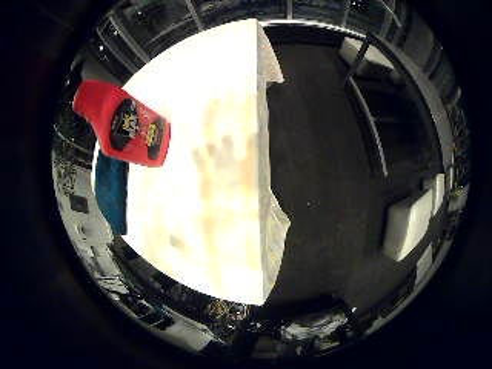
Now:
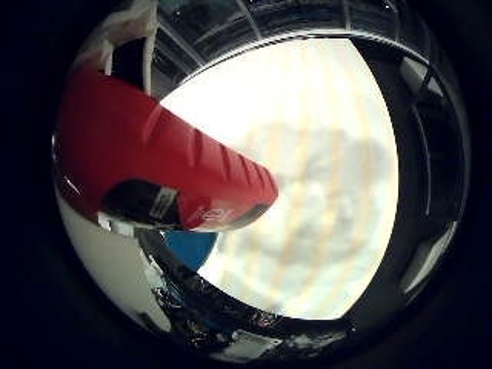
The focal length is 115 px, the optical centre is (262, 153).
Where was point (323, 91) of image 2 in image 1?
[204, 57]
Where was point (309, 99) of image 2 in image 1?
[191, 65]
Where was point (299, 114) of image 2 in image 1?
[179, 78]
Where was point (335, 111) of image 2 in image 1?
[205, 67]
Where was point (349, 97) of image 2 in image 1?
[223, 54]
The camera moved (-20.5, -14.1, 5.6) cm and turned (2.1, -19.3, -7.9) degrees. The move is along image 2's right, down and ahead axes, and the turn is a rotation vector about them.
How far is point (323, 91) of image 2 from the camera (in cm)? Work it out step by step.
Same point in image 1: (204, 57)
Lens distortion: too large to triangulate
Estimated depth ≈ 26.5 cm
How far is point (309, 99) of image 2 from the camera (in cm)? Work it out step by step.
Same point in image 1: (191, 65)
Lens distortion: too large to triangulate
Estimated depth ≈ 27.1 cm
